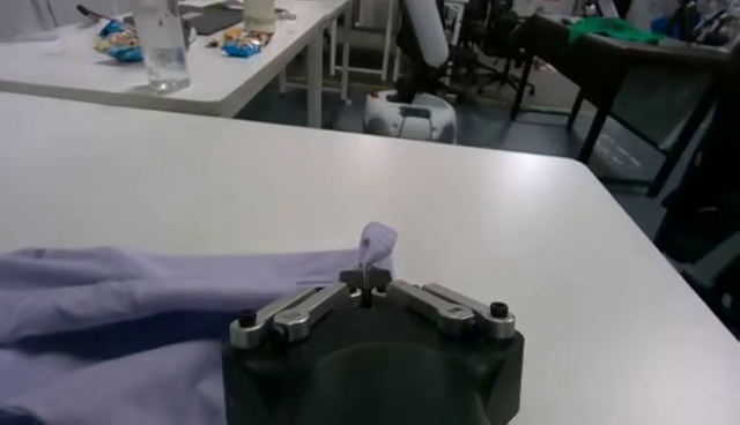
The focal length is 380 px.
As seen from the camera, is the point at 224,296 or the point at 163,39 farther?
the point at 163,39

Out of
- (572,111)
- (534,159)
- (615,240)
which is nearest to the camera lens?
(615,240)

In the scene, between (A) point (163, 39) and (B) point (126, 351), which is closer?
(B) point (126, 351)

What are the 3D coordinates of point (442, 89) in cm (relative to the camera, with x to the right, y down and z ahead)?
(59.9, -112.1, 337.1)

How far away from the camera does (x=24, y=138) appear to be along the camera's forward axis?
48.7 cm

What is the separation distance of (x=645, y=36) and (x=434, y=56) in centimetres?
112.9

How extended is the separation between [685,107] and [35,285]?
2.566 metres

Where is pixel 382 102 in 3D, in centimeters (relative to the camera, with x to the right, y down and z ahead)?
(4.7, -67.6, 226.1)

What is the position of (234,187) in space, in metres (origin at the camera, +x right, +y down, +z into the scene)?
(-0.158, -0.033, 0.433)

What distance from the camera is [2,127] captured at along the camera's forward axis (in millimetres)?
503

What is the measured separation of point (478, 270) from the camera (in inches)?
14.00

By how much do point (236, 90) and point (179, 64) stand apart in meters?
0.101

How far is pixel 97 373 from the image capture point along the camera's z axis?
229 millimetres

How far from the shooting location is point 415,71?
2.271 m

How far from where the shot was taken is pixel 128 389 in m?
0.222

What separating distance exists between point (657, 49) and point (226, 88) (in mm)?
2026

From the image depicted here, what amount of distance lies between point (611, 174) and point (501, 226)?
232.7 centimetres

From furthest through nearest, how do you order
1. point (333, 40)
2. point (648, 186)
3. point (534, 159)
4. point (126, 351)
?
point (333, 40), point (648, 186), point (534, 159), point (126, 351)

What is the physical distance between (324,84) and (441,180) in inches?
122.00

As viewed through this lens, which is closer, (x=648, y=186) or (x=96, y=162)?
(x=96, y=162)

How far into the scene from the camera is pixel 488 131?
2.784 metres

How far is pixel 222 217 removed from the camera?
38.7 centimetres

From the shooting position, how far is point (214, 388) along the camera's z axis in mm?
235
